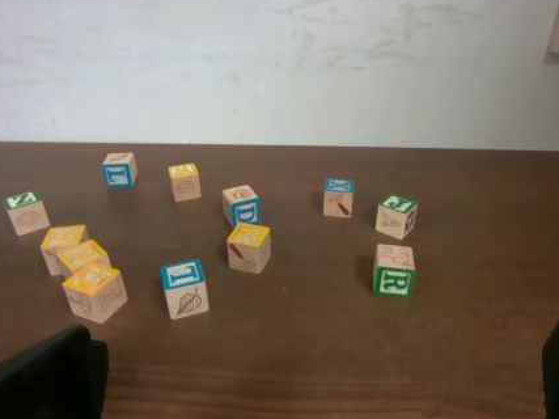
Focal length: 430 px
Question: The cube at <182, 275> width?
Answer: Best guess: 1.1 inches.

